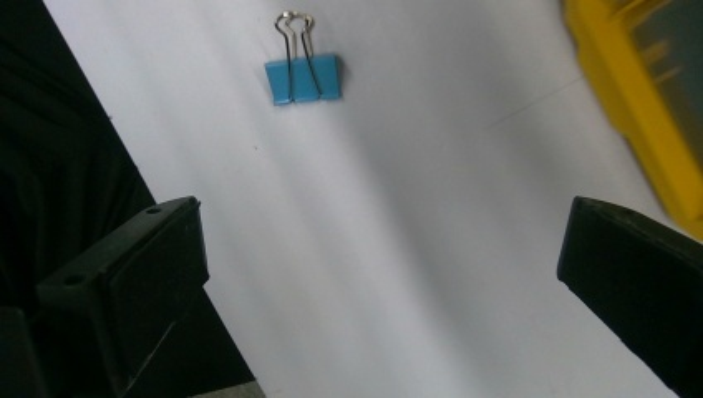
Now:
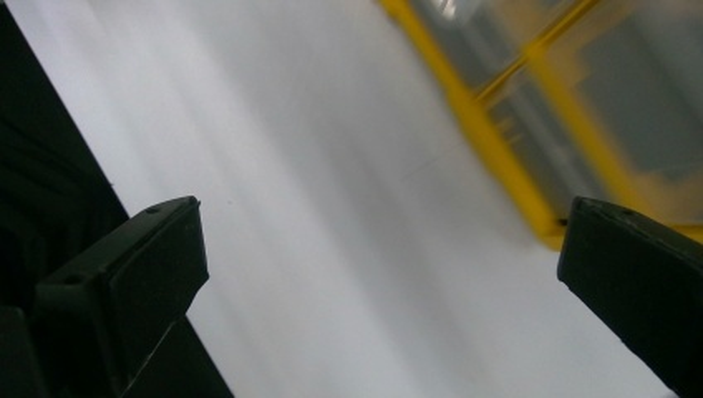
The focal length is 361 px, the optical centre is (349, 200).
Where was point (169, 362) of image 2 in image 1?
[188, 328]
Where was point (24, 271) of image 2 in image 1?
[21, 218]
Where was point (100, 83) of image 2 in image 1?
out of view
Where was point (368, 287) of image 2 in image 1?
[430, 267]
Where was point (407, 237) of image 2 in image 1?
[486, 207]
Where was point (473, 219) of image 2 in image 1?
[580, 187]
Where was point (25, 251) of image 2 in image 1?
[21, 195]
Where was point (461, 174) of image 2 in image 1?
[571, 125]
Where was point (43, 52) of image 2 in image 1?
out of view
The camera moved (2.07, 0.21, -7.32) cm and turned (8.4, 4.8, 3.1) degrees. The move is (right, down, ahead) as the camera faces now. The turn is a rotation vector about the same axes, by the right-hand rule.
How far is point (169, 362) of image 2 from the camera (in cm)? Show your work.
Match in image 1: (188, 328)
Lens distortion: small
Corrected for the turn = (188, 328) rotated by (-8.4, -4.8, -3.1) degrees = (147, 409)
Shift in y = 409 - 362 = 47 px
Pixels from centre = 409 - 200 = 209 px
Depth = (focal length × move down - pixels from centre × move ahead) / shift = (361 × 0.21 - 209 × (-7.32)) / 47 = (75.81 - (-1529.88)) / 47 = 1605.69 / 47 = 34.2 cm
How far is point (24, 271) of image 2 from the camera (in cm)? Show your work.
Match in image 1: (21, 218)
Lens distortion: small
Corrected for the turn = (21, 218) rotated by (-8.4, -4.8, -3.1) degrees = (-45, 297)
Shift in x = -45 - 24 = -69 px
Pixels from centre = -45 - 349 = -394 px
Depth = (focal length × move right - pixels from centre × move ahead) / shift = (361 × 2.07 - (-394) × (-7.32)) / (-69) = (747.27 - 2884.08) / (-69) = -2136.81 / (-69) = 31.0 cm
